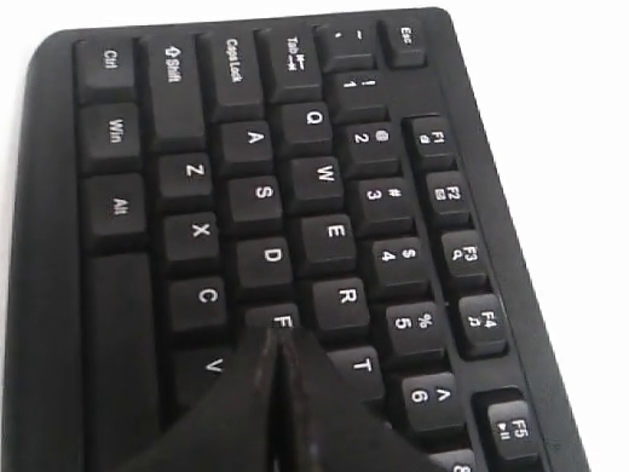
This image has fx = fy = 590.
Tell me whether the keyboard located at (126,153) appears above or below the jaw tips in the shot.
above
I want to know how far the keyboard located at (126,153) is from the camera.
approximately 171mm
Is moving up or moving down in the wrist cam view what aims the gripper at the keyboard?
up
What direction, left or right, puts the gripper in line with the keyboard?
left
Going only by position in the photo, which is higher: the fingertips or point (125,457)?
the fingertips
